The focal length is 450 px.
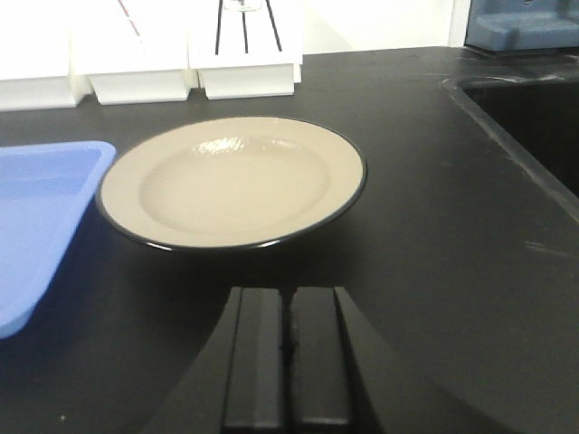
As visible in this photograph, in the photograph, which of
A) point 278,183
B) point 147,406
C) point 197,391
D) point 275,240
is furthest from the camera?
point 278,183

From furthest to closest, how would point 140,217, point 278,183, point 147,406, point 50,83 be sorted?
1. point 50,83
2. point 278,183
3. point 140,217
4. point 147,406

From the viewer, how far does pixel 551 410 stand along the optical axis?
0.814 feet

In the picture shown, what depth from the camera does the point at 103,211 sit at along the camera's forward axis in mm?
340

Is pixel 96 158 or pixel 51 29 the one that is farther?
pixel 51 29

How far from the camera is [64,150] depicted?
0.48 meters

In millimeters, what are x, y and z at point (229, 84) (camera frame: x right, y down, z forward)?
(-87, -175, 660)

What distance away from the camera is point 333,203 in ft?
1.13

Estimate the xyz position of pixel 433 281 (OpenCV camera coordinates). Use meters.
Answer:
(0.107, 0.058, 0.332)

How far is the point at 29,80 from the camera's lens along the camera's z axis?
2.104ft

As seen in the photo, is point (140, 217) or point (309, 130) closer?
point (140, 217)

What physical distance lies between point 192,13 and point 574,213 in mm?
536

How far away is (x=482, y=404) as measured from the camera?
0.25 meters

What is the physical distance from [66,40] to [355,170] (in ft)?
1.60

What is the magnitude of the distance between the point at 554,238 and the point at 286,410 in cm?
35.9

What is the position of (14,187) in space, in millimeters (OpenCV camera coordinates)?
(-283, -16, 465)

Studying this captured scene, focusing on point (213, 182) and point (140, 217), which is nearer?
point (140, 217)

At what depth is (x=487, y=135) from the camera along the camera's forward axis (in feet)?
1.71

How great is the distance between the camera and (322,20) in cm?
81.8

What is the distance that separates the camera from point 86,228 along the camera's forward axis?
1.330ft

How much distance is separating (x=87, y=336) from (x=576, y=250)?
36.6cm

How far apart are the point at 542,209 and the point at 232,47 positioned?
53.7 centimetres

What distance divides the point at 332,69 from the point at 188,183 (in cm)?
43.4
